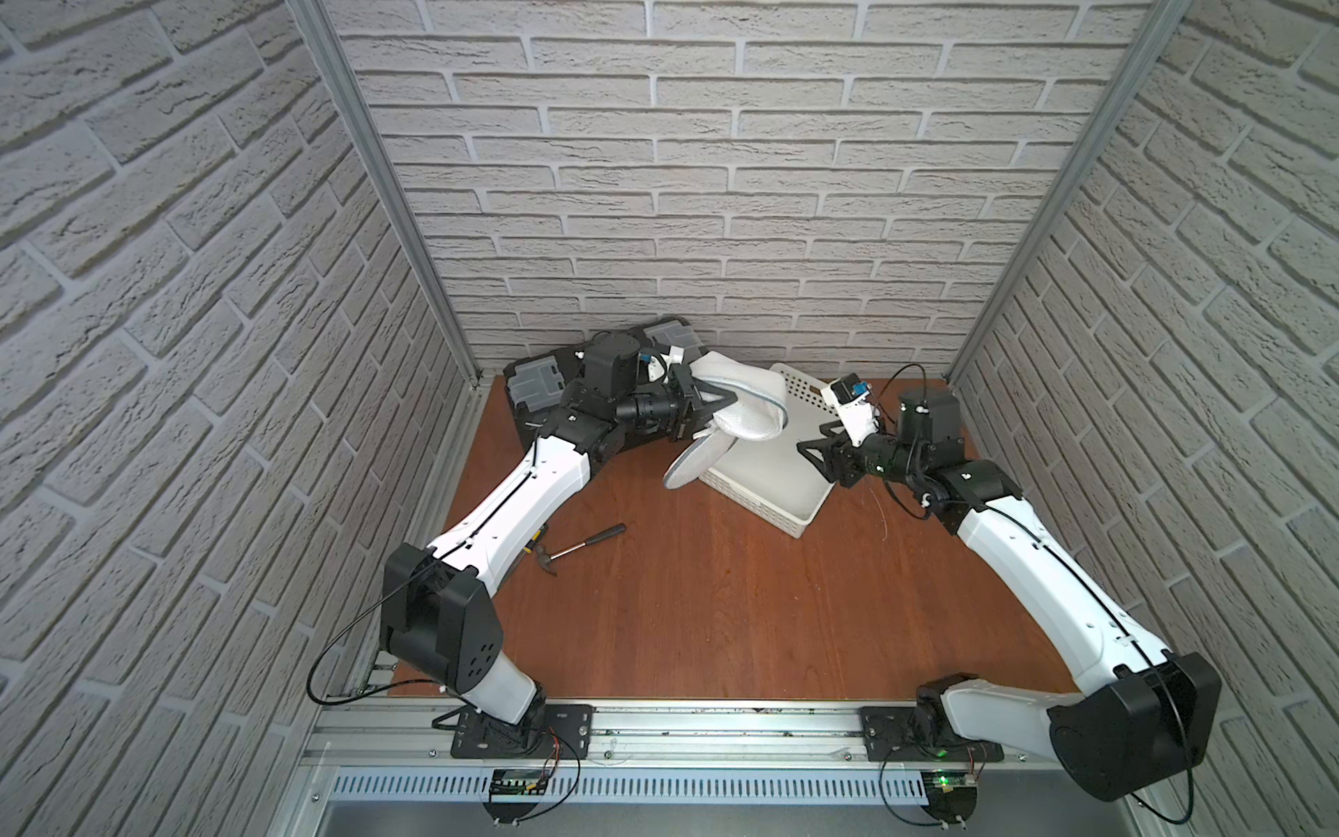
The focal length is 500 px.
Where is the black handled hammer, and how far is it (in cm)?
(544, 554), 92.7 cm
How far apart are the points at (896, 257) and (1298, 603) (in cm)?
75.6
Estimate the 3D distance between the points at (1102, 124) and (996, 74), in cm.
19.8
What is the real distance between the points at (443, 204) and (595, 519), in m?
0.657
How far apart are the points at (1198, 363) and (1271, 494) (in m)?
0.182
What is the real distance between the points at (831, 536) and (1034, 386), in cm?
49.6
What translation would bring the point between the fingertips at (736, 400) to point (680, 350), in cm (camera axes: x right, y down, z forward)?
-8.2, -7.6, 2.6
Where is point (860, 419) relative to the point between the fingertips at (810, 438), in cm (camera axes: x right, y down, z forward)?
4.2, -2.8, -10.7
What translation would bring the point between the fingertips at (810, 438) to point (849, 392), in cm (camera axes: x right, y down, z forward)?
2.3, -6.3, -12.2
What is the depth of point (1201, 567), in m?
0.661
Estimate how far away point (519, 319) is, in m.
1.151
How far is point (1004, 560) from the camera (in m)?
0.502
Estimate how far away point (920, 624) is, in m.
0.864
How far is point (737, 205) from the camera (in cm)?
94.1
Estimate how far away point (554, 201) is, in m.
0.938
